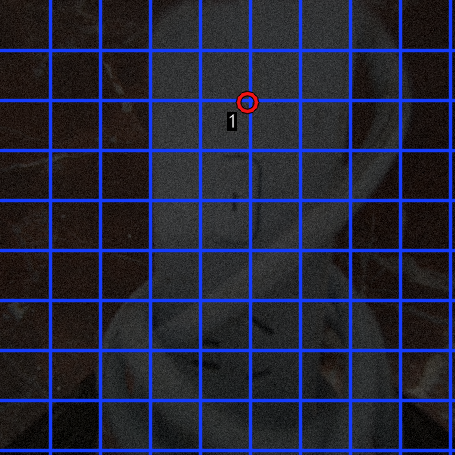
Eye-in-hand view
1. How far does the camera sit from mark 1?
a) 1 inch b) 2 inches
b
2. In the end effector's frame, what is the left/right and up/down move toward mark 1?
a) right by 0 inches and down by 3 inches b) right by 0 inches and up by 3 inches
b
